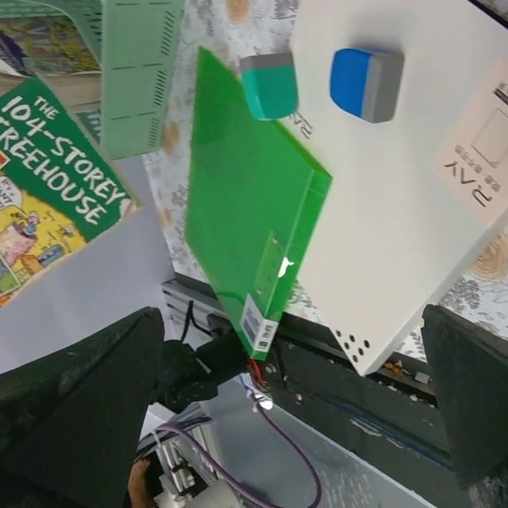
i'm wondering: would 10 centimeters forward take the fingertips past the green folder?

No

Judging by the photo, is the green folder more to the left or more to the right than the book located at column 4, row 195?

Right

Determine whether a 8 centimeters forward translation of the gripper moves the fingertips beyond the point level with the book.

No

